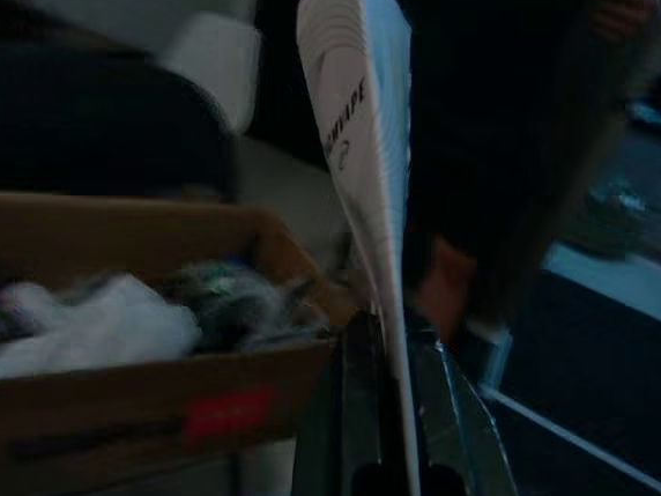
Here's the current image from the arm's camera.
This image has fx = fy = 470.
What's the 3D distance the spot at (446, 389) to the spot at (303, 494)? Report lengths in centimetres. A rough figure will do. 3cm
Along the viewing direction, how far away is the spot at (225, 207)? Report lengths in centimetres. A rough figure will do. 64cm
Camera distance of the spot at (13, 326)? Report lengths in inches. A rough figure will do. 16in
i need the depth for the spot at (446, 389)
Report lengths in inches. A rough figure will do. 3in
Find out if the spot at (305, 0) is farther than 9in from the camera Nope
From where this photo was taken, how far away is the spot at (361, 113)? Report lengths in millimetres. 95mm
